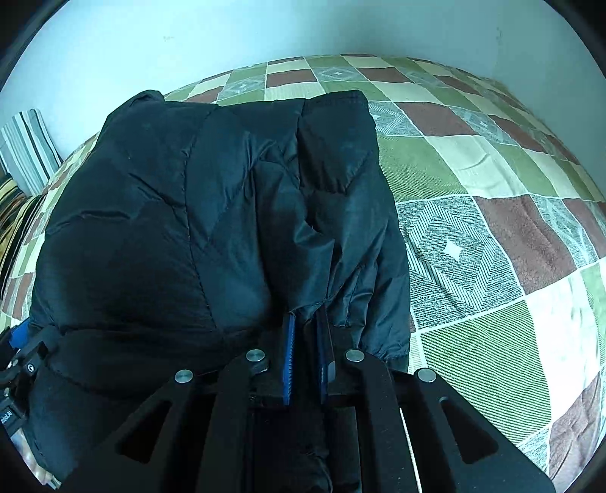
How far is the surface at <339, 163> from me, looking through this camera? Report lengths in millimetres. 119 millimetres
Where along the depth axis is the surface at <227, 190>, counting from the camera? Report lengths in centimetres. 11.7 centimetres
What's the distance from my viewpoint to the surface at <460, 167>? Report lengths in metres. 0.200 metres
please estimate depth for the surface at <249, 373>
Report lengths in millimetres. 66 millimetres
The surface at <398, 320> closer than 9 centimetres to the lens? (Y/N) N
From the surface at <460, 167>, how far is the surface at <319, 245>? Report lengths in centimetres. 20.9 centimetres
